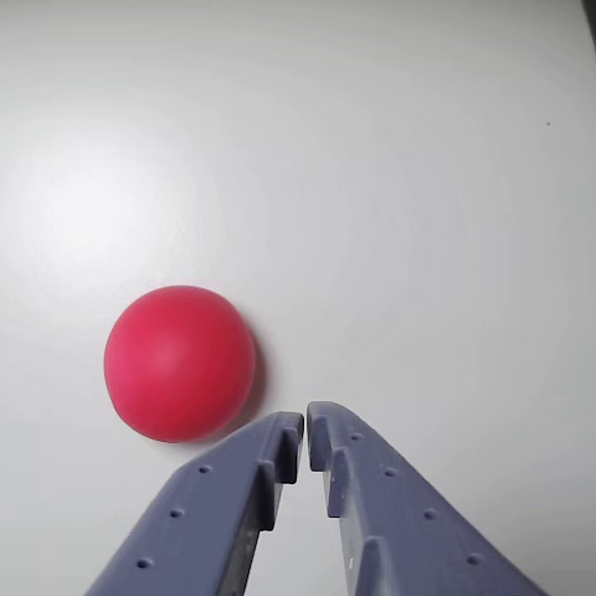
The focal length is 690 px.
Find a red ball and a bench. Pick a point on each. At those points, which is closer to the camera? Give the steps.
Red ball: pixel (181, 363), depth ≈ 23.4 cm
Bench: pixel (65, 149), depth ≈ 30.4 cm
Depths: 23.4 < 30.4
Closer to the camera: red ball
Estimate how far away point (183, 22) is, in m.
0.312
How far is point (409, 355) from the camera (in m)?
0.297
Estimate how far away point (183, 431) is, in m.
0.243
